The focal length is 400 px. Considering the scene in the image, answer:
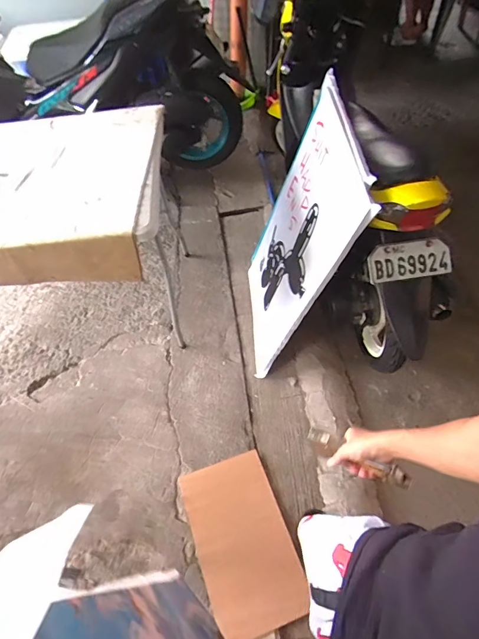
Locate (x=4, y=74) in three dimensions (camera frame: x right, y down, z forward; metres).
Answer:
(-1.231, -1.283, 2.104)

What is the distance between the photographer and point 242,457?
1.486 m

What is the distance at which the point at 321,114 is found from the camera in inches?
51.72

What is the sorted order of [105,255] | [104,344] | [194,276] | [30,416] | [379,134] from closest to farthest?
[105,255]
[379,134]
[30,416]
[104,344]
[194,276]

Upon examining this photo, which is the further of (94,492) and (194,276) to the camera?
(194,276)

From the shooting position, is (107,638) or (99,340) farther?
(99,340)

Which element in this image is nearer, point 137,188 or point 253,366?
point 137,188

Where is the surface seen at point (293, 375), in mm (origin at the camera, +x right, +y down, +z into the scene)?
(224, 231, 1665)

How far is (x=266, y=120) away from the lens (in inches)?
100.54

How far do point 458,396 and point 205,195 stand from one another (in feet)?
5.526

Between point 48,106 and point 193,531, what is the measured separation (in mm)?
2078

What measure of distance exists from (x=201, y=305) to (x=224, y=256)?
1.111 feet

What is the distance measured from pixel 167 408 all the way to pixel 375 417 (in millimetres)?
828

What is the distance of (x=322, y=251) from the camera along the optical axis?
1259 millimetres

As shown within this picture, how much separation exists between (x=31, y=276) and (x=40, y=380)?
71.0 cm

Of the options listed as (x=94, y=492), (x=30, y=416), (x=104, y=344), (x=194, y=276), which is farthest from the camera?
(x=194, y=276)

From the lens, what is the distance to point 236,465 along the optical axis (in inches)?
58.06

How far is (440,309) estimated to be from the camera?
121.7 centimetres

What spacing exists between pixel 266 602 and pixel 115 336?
3.941 feet

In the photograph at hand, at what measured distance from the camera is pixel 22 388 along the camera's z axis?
172.0 centimetres

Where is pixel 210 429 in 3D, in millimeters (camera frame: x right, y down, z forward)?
(-111, 426, 1558)

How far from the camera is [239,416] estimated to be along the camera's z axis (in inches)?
62.72

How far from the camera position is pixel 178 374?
1716 mm
